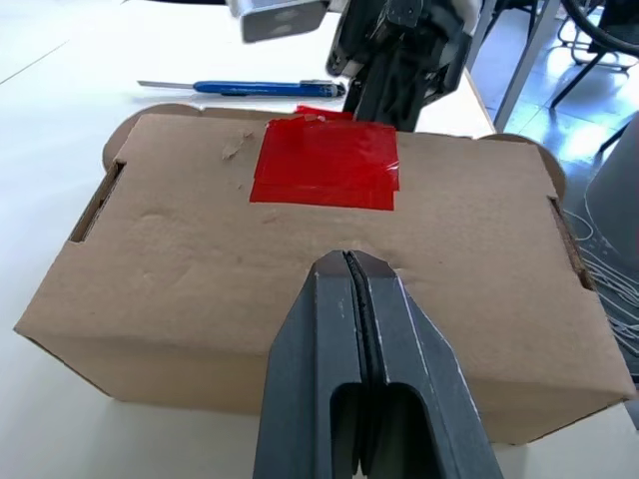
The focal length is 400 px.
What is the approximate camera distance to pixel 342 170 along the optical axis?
0.132 metres

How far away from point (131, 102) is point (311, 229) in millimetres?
241

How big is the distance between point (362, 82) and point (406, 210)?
91mm

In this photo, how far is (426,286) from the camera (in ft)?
0.345

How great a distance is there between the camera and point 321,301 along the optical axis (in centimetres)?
7.0

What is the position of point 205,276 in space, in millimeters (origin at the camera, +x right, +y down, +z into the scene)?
(-29, 10, 104)

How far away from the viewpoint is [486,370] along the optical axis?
9.3 centimetres

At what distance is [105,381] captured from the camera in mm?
112

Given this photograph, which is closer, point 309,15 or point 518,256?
point 518,256

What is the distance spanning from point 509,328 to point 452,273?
0.020 m

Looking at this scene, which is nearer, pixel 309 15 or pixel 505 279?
pixel 505 279

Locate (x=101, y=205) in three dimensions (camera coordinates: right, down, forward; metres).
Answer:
(-0.066, -0.011, 0.121)

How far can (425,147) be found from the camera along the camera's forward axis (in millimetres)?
149

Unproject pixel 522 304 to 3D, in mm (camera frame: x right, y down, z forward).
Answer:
(54, 17, 104)

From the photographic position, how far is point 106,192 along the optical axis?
12.3 centimetres

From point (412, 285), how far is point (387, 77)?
0.338 feet

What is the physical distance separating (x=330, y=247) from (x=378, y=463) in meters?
0.058

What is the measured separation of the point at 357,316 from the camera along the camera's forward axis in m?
0.068

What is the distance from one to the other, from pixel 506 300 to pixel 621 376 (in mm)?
34

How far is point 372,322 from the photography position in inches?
2.65

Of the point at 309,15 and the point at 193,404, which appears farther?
the point at 309,15
